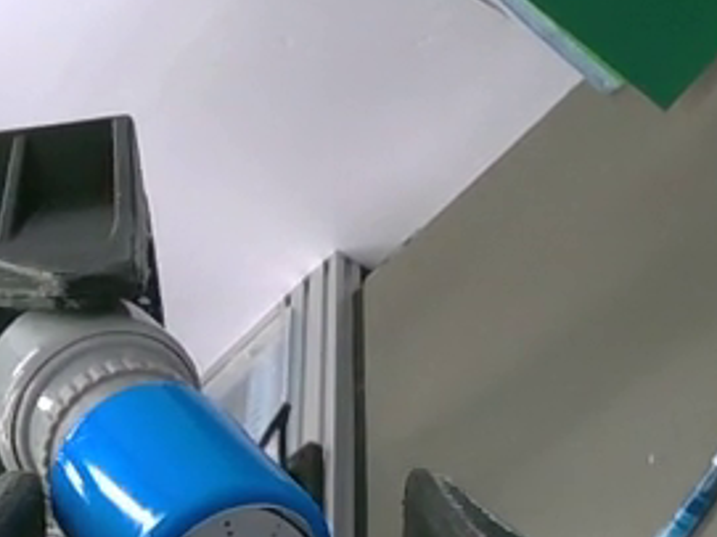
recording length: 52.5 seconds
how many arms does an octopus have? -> an octopus has eight arms.
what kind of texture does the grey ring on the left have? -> it has a row of small ridges running around it.
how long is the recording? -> 52.5 seconds
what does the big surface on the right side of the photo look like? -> a plain, flat greyish-brown surface
Tell me the distance from the viewpoint to point (607,456). In cm, please. Tell me briefly. -> About 55.7 centimetres.
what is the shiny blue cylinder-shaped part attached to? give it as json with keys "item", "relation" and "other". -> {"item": "shiny blue cylinder-shaped part", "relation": "attached to", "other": "grey ribbed ring"}
